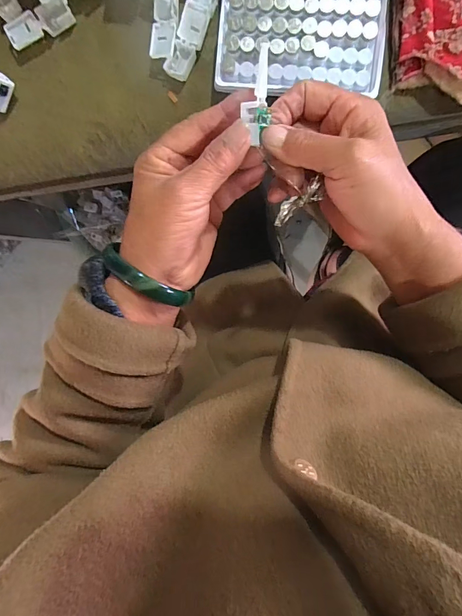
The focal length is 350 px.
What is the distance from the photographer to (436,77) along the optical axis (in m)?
0.264

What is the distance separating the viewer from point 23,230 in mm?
696

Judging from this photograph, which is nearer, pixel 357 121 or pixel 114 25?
pixel 357 121

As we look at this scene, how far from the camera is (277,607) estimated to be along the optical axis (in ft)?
0.418

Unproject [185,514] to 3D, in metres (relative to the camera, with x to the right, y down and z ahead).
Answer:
(-0.023, 0.105, 0.182)

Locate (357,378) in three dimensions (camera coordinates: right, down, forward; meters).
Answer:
(0.084, 0.047, 0.227)

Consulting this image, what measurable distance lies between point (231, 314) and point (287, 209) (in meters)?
0.207

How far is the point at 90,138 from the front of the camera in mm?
313

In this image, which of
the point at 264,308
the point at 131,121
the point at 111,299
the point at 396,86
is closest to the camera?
the point at 111,299

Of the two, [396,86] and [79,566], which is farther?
[396,86]

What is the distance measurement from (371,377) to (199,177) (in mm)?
173

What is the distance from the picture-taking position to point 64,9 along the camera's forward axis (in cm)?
28.9

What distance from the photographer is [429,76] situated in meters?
0.266

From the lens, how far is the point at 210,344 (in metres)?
0.377

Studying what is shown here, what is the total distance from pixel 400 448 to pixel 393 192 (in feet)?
0.471

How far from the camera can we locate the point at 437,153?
15.71 inches

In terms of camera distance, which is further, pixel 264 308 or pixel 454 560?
pixel 264 308

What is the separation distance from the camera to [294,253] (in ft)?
3.244

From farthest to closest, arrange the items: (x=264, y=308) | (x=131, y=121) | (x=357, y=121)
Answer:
(x=264, y=308) → (x=131, y=121) → (x=357, y=121)

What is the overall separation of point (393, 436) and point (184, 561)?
4.79 inches

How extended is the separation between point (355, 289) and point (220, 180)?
188mm

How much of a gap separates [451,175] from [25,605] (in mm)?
497

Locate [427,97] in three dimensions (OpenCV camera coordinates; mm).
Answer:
(162, -172, 278)
